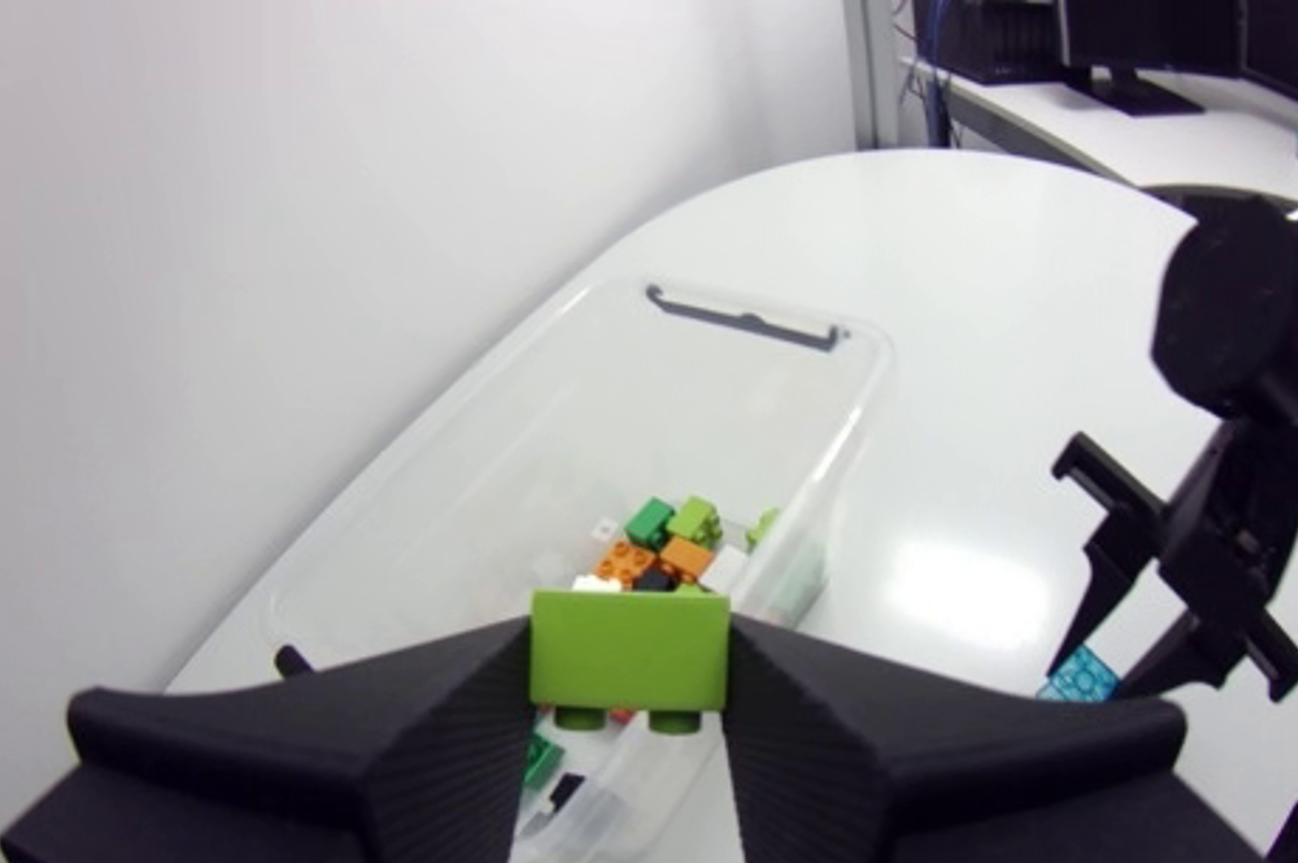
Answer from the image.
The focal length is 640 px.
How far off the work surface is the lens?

It's 36.3cm up.

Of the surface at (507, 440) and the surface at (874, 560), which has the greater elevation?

The surface at (507, 440) is higher.

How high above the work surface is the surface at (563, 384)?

It's 14.4cm up.

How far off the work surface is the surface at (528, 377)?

Its height is 16.3cm.

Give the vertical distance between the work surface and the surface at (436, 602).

Its height is 10.1cm.

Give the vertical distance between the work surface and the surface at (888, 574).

Its height is 0.0cm.

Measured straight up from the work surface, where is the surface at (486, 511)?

It's 12.1cm up.

